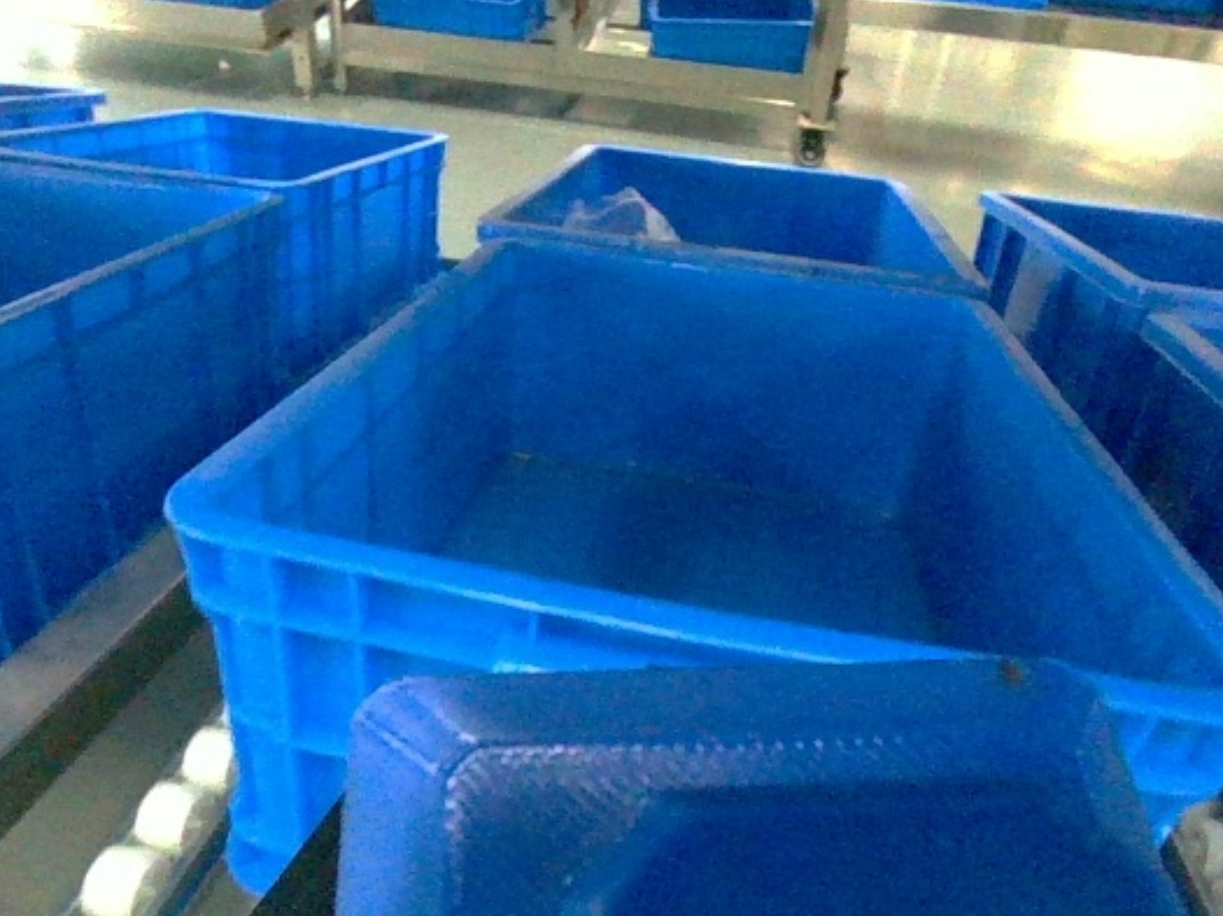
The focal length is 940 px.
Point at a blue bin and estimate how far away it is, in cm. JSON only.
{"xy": [499, 453], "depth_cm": 67.5}
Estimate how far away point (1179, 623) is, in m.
0.287
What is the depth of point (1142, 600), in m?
0.312
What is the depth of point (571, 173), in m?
0.895
